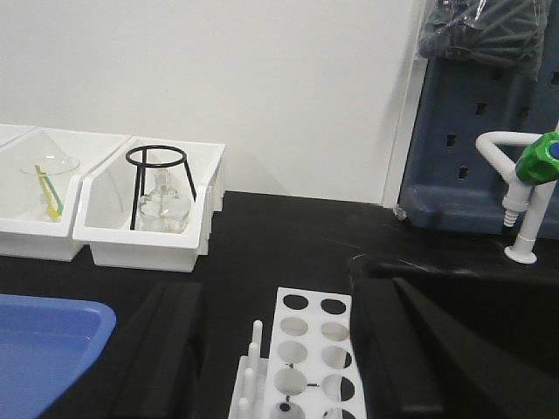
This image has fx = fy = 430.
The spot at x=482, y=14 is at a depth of 58.9 centimeters.
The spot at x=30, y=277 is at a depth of 54.0 centimeters.
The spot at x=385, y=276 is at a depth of 61.5 centimeters.
